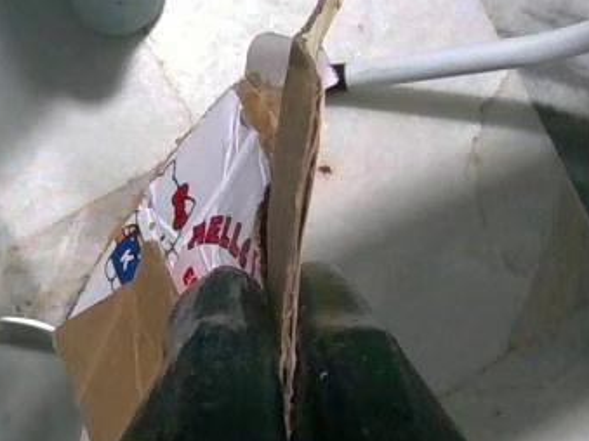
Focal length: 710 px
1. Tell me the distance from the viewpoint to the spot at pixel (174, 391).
about 64 millimeters
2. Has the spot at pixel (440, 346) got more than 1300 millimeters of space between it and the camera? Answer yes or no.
no
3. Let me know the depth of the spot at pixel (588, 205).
about 688 millimeters
